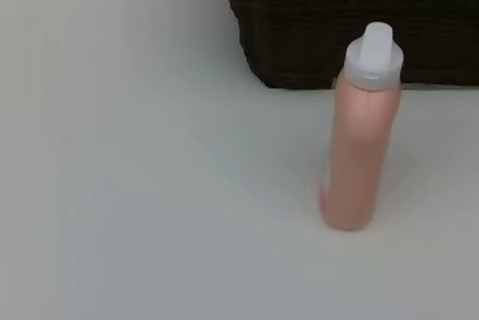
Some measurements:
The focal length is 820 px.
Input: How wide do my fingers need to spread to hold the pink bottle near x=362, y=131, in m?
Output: 0.028
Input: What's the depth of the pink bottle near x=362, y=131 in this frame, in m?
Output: 0.407
